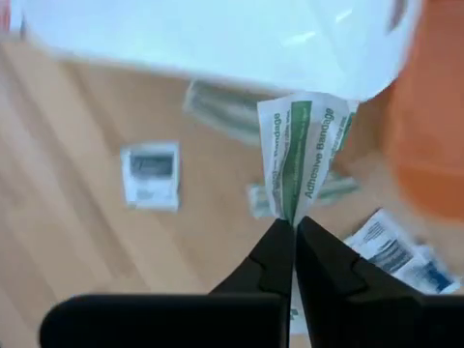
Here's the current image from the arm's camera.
How wide is the small packet at [150, 159], so I know how far to open the claw? Give it in centimeters. Digits only.
5
How far is the small packet at [150, 159] from where the picture was taken? Give it in centimeters. Digits only.
25
